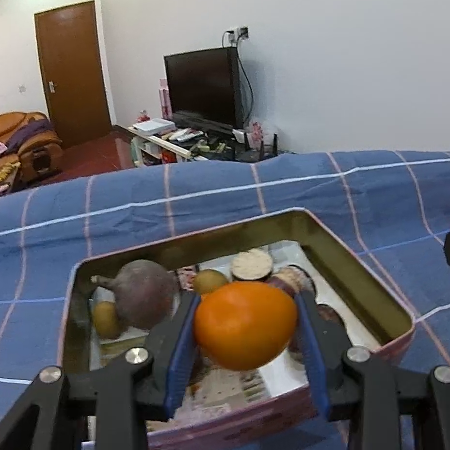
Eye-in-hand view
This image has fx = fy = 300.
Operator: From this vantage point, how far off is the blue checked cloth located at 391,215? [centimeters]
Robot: 29.4 cm
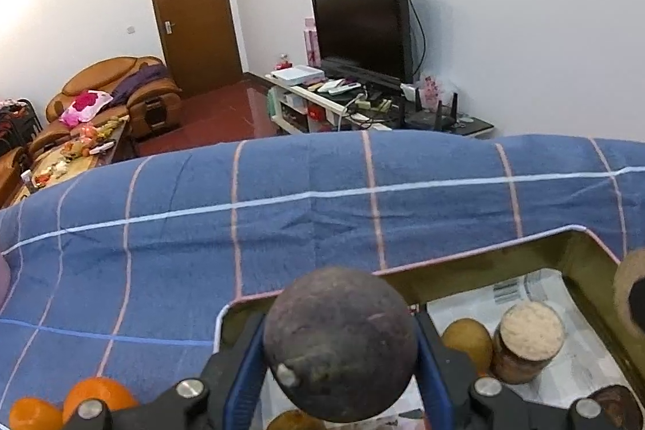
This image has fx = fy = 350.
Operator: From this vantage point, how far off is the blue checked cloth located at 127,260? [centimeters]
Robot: 22.5 cm
